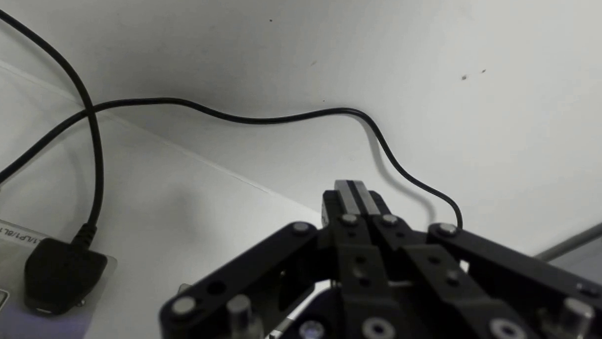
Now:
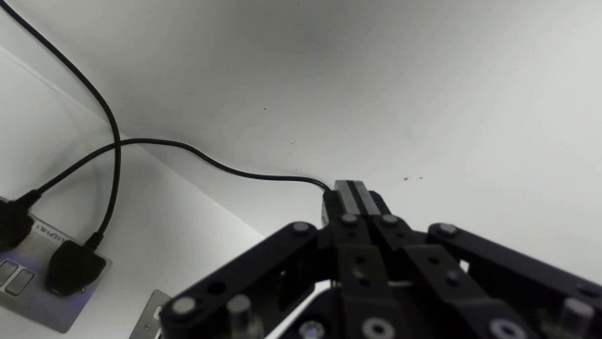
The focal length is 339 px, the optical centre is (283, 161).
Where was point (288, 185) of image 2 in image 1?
[316, 125]
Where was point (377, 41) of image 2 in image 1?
out of view
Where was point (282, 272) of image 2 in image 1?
on the gripper
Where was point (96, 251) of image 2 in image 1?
[91, 247]
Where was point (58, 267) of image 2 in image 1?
[38, 275]
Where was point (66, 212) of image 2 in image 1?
[39, 206]
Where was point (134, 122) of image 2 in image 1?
[106, 85]
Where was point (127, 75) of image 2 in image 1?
[82, 15]
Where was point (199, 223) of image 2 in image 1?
[216, 197]
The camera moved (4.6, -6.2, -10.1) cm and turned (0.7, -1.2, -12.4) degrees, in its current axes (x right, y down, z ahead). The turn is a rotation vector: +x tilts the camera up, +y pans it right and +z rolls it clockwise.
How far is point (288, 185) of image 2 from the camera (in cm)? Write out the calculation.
Same point in image 1: (316, 125)
Lens distortion: small
With the camera's turn undone = (316, 125) rotated by (-0.7, 1.2, 12.4) degrees = (330, 138)
Disparity in y = 138 - 185 = -47 px
Pixels from centre = 138 - 161 = -23 px
Depth = (focal length * move down - pixels from centre * move ahead) / disparity = (339 * (-6.2) - (-23) * (-10.1)) / (-47) = (-2101.8 - 232.3) / (-47) = -2334.1 / (-47) = 49.7 cm
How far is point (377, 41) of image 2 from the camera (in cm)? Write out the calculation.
Same point in image 1: out of view, so can't triangulate
Depth by eye ~ 34.9 cm
